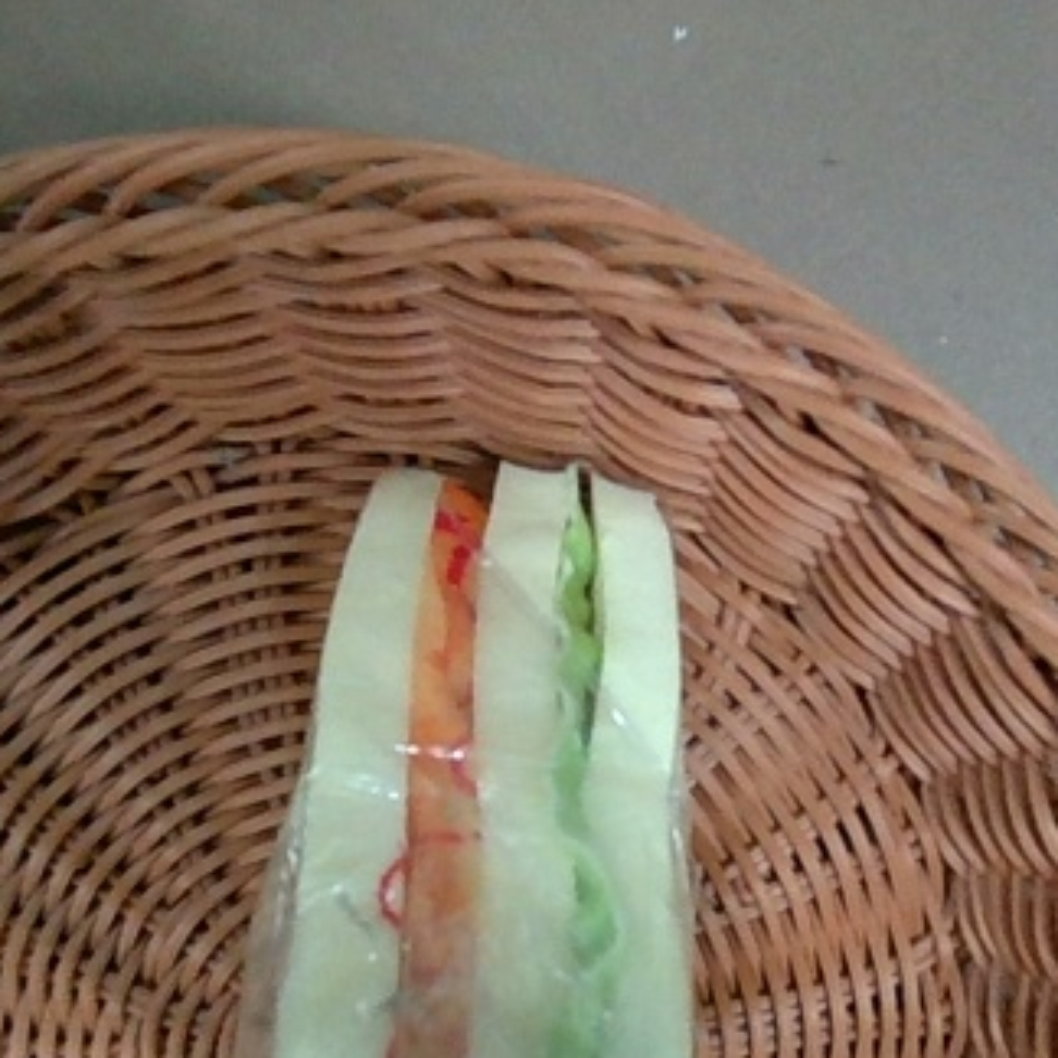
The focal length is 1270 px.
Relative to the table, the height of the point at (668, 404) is 3.6 centimeters.
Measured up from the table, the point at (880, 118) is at 0.0 centimeters.
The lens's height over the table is 23.1 centimeters.
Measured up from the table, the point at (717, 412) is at 3.7 centimeters.
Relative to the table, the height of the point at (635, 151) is 0.0 centimeters.
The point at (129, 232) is 5.3 centimeters above the table.
